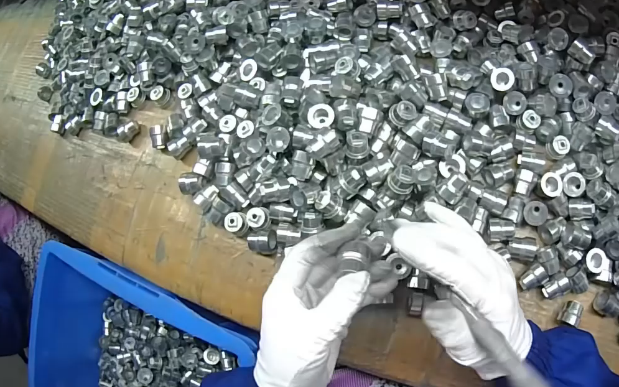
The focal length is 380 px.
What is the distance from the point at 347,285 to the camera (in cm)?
23.6

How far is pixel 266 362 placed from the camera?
254mm

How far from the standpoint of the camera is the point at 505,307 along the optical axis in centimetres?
21.2

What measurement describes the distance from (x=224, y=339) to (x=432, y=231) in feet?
0.793

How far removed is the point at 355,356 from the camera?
337 mm

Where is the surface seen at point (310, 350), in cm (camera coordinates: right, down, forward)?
(-0.2, 10.2, 23.6)

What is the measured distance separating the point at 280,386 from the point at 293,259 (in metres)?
0.091

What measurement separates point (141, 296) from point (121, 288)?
31mm

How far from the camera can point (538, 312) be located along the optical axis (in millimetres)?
302

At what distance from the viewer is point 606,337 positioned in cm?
27.6

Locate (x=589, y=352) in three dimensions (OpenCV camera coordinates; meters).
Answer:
(0.224, 0.129, 0.229)

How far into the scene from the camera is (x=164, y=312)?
38.1 centimetres

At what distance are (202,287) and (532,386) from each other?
0.319m

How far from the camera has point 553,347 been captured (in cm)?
24.6

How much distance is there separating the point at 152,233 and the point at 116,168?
0.355 ft

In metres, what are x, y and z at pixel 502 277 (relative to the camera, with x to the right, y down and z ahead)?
(0.124, 0.054, 0.220)

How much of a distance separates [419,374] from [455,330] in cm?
15.3

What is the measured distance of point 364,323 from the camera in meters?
0.338
